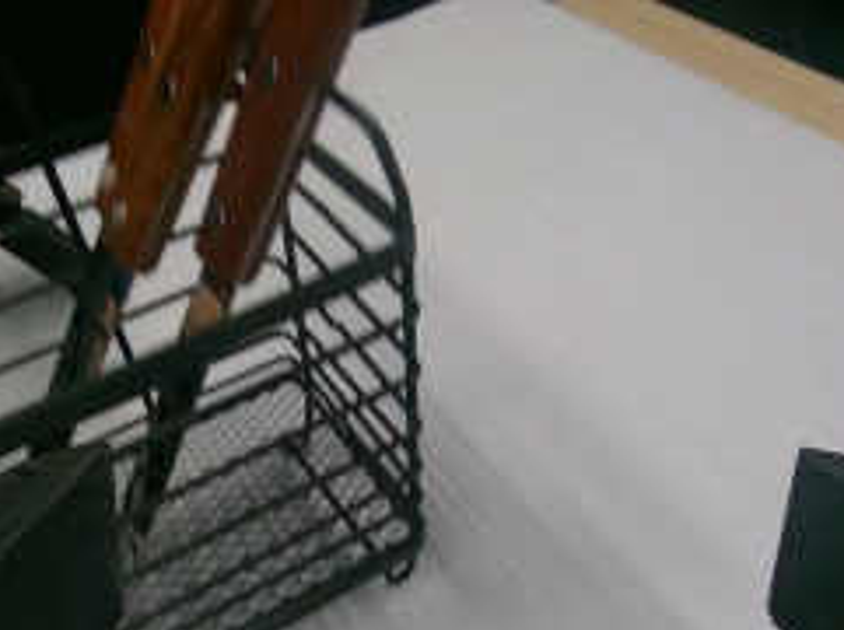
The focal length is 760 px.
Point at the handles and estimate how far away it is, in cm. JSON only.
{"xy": [267, 106], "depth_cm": 12.7}
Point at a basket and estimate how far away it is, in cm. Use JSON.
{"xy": [330, 285], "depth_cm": 13.0}
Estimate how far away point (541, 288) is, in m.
0.316
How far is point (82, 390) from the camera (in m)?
0.110
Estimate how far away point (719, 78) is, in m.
0.455
